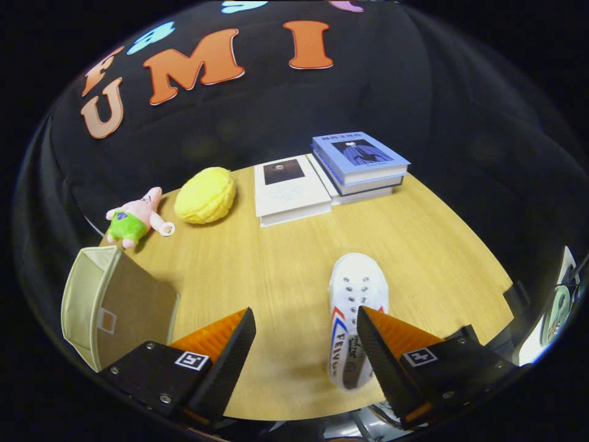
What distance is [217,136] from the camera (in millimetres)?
644

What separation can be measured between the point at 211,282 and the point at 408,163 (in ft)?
1.615

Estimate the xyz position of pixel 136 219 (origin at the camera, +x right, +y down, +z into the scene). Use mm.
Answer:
(-432, -11, 424)

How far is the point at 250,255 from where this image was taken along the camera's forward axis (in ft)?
1.240

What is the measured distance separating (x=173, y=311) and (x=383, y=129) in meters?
0.949

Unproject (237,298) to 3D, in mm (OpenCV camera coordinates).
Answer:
(-98, 147, 306)

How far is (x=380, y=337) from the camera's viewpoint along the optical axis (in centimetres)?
8.7

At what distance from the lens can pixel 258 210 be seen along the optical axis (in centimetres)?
42.6

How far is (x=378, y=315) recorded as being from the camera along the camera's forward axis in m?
0.114

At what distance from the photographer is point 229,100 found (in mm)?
553

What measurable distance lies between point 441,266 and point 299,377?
0.308 m

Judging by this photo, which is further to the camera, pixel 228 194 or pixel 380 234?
pixel 228 194

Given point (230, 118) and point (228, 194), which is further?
point (230, 118)

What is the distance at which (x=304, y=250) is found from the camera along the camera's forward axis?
36.8 cm

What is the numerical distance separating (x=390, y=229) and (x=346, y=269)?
6.50 inches

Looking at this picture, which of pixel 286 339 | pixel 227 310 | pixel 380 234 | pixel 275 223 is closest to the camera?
pixel 286 339

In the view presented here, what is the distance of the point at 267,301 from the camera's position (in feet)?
0.968

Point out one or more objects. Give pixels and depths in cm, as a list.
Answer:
- table (275,276): 33.2 cm
